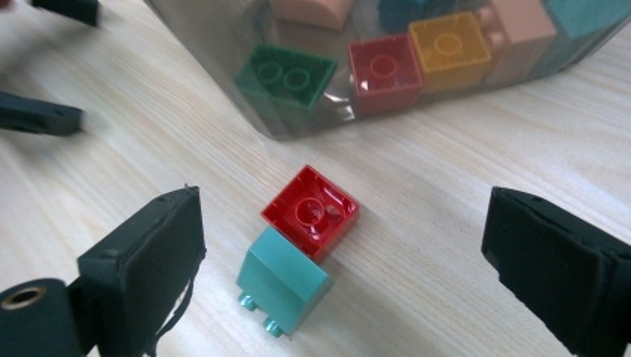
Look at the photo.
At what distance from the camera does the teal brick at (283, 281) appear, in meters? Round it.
Somewhere near 0.12 m.

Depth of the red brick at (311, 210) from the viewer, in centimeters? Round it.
About 15 cm.

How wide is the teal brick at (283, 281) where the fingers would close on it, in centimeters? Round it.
Probably around 3 cm.

